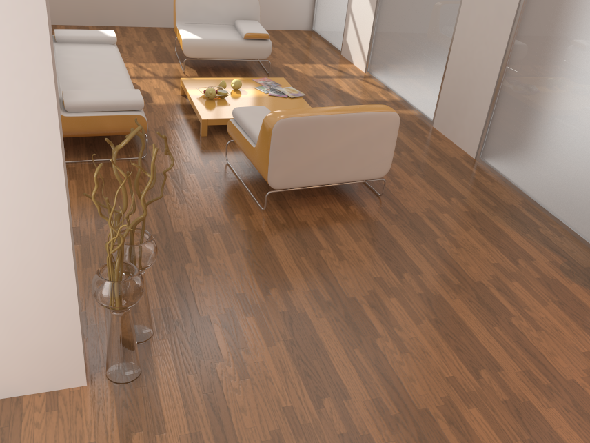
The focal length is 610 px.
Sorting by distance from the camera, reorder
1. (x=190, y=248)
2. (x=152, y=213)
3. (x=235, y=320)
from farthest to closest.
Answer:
(x=152, y=213) → (x=190, y=248) → (x=235, y=320)

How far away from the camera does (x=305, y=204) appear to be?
4.12 meters

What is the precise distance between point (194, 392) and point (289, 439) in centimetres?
46

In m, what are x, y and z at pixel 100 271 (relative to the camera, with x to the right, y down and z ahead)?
(-0.76, 0.19, 2.36)

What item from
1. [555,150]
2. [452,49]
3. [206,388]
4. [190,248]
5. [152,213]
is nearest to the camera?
[206,388]

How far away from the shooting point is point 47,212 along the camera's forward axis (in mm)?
2110

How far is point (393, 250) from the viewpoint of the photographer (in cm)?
373

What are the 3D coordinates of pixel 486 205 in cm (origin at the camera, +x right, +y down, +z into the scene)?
(138, -12, 439)

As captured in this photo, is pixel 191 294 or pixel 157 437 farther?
pixel 191 294

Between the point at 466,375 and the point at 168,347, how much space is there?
55.1 inches

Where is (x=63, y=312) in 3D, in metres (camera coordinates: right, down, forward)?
(-0.89, 0.35, 2.34)

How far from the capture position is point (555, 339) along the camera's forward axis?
3151 mm

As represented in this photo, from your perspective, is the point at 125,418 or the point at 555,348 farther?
the point at 555,348

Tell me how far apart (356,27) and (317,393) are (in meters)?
5.29

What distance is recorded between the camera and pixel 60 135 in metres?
2.09

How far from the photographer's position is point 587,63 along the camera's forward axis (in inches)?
155

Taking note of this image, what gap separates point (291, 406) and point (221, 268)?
1.05m

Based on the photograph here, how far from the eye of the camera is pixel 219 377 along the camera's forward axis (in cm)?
268

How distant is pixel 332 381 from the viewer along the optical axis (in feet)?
8.96

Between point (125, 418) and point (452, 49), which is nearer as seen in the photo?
point (125, 418)

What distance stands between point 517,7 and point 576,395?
2.91 metres

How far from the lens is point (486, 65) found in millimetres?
4871

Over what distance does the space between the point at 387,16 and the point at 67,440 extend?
5318 mm
